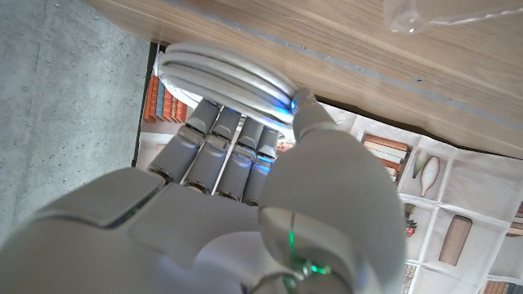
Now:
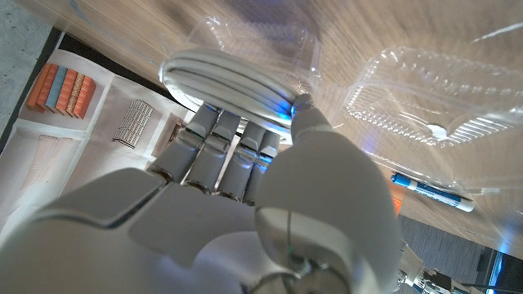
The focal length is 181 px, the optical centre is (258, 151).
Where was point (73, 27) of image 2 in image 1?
[162, 28]
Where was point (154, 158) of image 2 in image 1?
hidden
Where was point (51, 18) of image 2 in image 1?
[146, 29]
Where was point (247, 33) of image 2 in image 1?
out of view
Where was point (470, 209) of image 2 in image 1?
out of view
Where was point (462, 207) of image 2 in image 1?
out of view
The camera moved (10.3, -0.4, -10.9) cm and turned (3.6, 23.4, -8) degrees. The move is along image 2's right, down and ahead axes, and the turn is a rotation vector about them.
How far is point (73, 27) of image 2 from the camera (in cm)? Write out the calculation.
Match in image 1: (162, 28)
Lens distortion: small, but non-square pixels can throw off triangulation
Depth: about 41.4 cm
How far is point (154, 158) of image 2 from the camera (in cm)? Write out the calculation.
Match in image 1: hidden, so can't triangulate
Depth: about 57.9 cm
